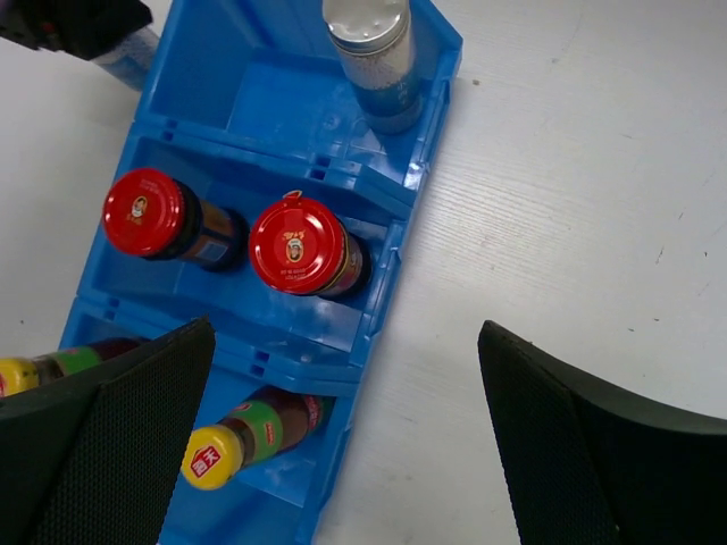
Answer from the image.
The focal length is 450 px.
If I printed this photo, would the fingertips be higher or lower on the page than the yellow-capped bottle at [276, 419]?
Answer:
higher
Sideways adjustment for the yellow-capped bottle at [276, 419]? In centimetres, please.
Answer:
5.2 cm to the left
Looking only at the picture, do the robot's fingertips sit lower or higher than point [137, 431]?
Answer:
higher
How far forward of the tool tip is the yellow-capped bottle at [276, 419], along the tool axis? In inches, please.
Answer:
1.3 in
